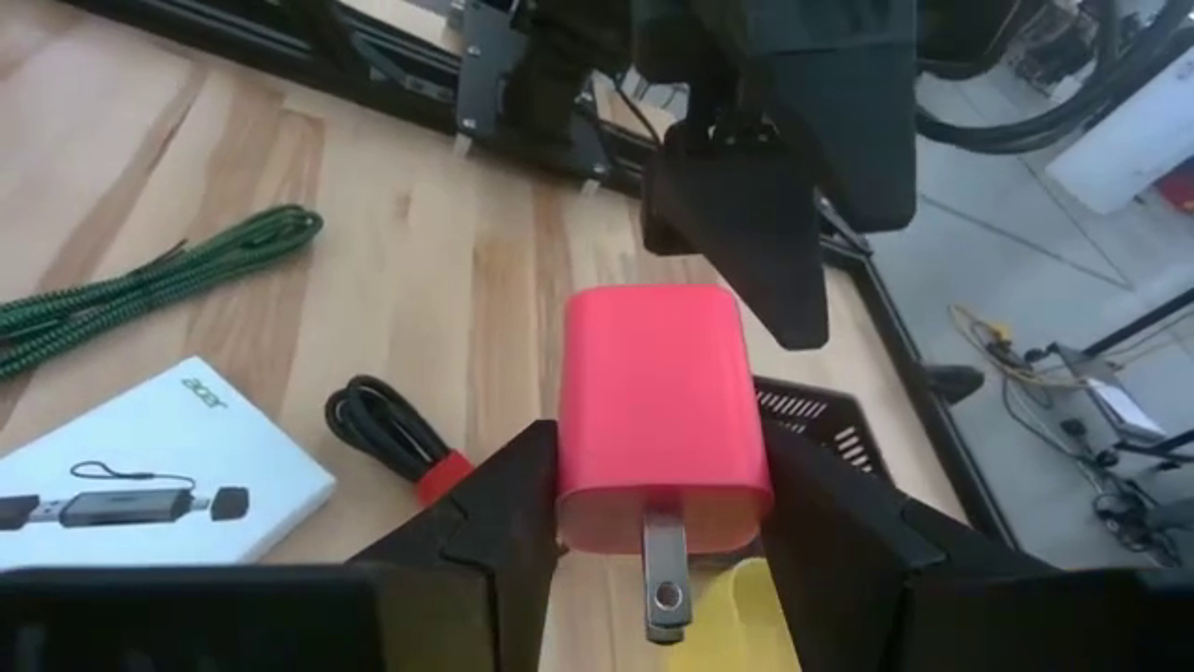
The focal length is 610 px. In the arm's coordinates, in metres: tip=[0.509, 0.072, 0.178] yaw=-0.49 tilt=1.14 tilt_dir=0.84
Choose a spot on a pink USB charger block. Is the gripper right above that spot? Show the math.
Pink USB charger block: at (663, 420)
Spot straight below the gripper: (657, 441)
Gap right in the picture ≈ -0.009 m
Gap up in the picture ≈ -0.007 m (measured in the arm's xy plane; from this camera angle, the point appears above the landing spot)
Picture right, in the arm's axes = (cos(yaw), sin(yaw)) = (cos(-0.49), sin(-0.49)) = (0.882, -0.471)
Picture up, in the arm's axes = (-sin(yaw), cos(yaw)) = (0.471, 0.882)
Move = gap right · picture right + gap up · picture up = -0.009 · (0.882, -0.471) + (-0.007) · (0.471, 0.882) = (-0.011, -0.002) m
New position = tip + move = (0.509, 0.072) + (-0.011, -0.002) = (0.498, 0.070) m
Length of the move = √((-0.011)² + (-0.002)²) = 0.011 m
Lined up (within 0.02 m)? 0.011 < 0.02, so yes
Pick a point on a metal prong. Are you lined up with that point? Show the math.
Metal prong: at (663, 577)
Spot straight below the gripper: (657, 441)
Gap right in the picture ≈ -0.005 m
Gap up in the picture ≈ -0.027 m
Picture right, in the arm's axes = (cos(yaw), sin(yaw)) = (cos(-0.49), sin(-0.49)) = (0.882, -0.471)
Picture up, in the arm's axes = (-sin(yaw), cos(yaw)) = (0.471, 0.882)
Move = gap right · picture right + gap up · picture up = -0.005 · (0.882, -0.471) + (-0.027) · (0.471, 0.882) = (-0.017, -0.021) m
New position = tip + move = (0.509, 0.072) + (-0.017, -0.021) = (0.492, 0.051) m
Length of the move = √((-0.017)² + (-0.021)²) = 0.027 m
Lined up (within 0.02 m)? 0.027 ≥ 0.02, so no
